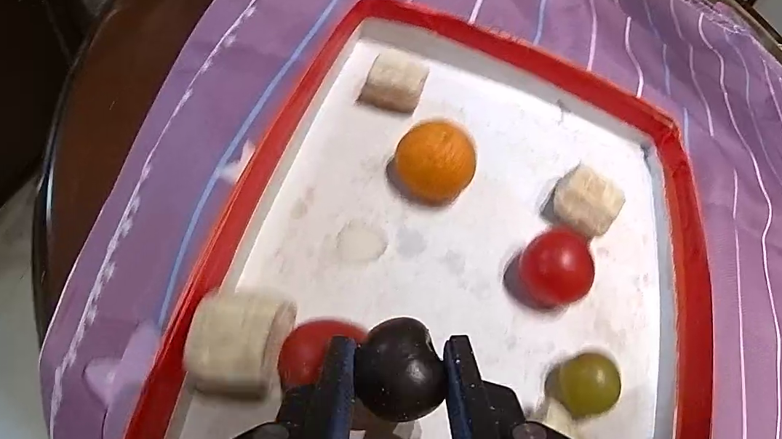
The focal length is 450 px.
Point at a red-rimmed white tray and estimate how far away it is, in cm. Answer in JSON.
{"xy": [688, 254], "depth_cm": 19.4}
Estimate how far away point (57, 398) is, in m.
0.144
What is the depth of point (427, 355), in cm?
11.0
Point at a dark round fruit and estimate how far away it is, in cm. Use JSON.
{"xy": [404, 377], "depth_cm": 10.6}
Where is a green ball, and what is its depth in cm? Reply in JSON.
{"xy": [586, 383], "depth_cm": 15.0}
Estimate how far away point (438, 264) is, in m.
0.183
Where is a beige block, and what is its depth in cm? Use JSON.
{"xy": [589, 200], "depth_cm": 18.8}
